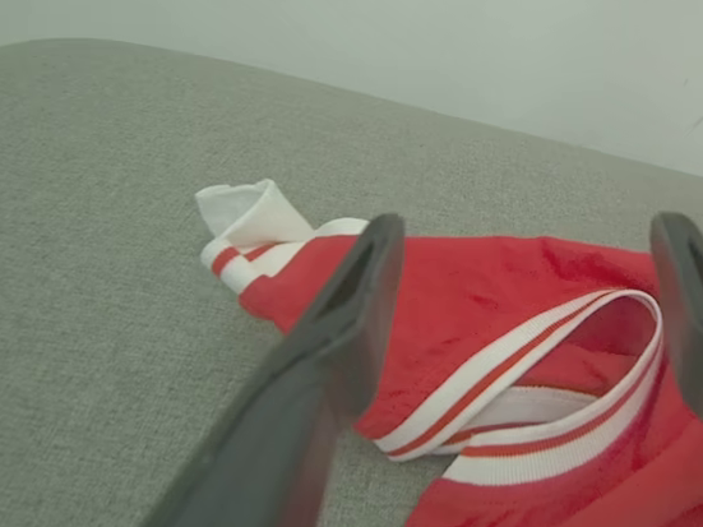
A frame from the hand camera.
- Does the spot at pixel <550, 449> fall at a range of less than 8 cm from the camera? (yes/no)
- no
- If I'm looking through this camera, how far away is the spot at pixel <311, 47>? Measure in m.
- 0.669 m
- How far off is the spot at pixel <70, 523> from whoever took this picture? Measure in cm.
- 20.8 cm
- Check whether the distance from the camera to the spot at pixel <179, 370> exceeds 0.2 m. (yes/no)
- yes
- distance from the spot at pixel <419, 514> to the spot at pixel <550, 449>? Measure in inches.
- 1.9 in
